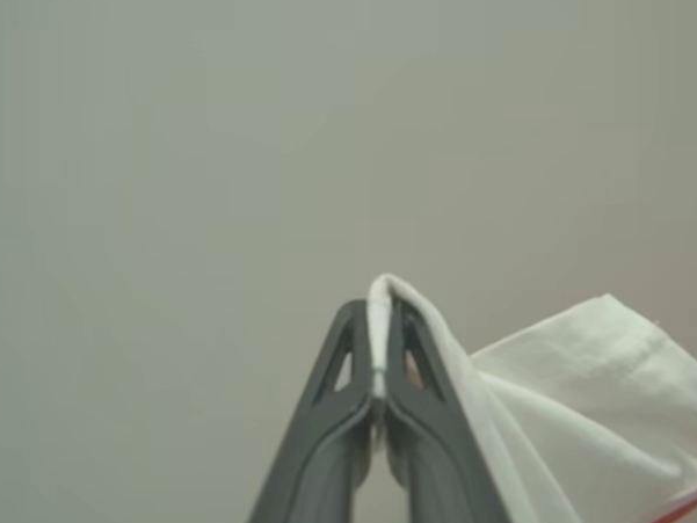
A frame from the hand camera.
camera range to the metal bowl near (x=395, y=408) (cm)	no metal bowl in view
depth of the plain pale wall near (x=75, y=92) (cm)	29
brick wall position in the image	no brick wall in view
